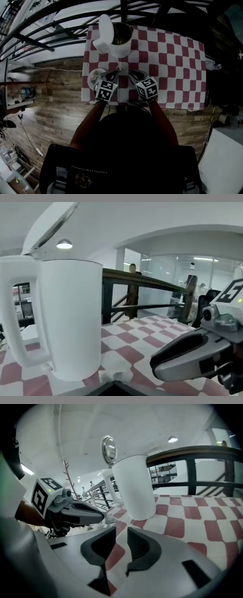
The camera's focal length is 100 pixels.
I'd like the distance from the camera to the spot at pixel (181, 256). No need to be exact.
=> 3.8 m
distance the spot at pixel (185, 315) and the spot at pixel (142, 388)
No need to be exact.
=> 1.9 m
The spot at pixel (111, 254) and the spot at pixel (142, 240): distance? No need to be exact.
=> 1.1 m
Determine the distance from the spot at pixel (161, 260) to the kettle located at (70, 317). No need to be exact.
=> 4.8 m
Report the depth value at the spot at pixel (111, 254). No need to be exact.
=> 3.7 m
